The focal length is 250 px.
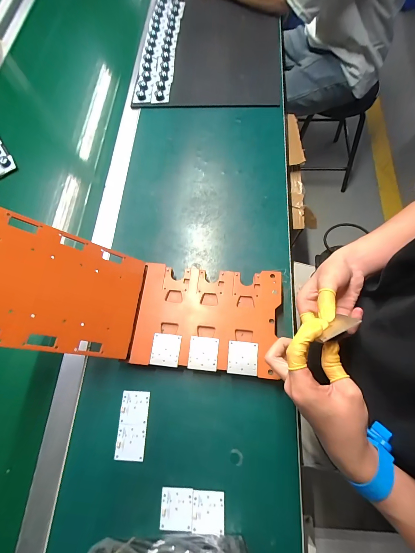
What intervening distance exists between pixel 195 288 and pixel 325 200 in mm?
1202

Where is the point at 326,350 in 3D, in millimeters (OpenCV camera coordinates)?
(130, 81, 277)

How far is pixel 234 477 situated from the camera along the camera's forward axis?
0.37m

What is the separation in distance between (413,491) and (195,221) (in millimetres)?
475

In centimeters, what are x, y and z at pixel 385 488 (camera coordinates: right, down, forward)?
(16.9, 20.2, 24.1)

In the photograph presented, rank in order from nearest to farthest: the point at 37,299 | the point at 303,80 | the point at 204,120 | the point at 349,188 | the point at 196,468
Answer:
the point at 37,299, the point at 196,468, the point at 204,120, the point at 303,80, the point at 349,188

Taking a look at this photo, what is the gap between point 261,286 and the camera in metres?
0.42

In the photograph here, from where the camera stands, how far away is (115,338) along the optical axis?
0.38 metres

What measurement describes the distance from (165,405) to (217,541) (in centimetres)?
17.7

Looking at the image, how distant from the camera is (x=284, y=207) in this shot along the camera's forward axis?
49.8cm

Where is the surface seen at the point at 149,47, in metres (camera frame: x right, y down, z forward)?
(-0.150, -0.598, 0.659)

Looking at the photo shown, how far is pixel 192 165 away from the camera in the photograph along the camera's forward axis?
0.56 m

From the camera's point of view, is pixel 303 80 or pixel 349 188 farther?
pixel 349 188

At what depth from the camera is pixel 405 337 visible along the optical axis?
0.26 meters

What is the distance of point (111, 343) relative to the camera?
14.68 inches

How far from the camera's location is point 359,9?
2.176 ft

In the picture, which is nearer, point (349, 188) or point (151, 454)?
point (151, 454)

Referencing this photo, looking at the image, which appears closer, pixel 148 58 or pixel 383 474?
pixel 383 474

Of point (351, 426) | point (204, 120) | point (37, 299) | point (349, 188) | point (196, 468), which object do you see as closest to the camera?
point (351, 426)

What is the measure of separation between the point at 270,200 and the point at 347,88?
0.69 m

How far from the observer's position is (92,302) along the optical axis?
365 mm

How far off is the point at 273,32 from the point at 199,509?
112.0 cm

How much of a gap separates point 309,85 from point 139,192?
704 mm
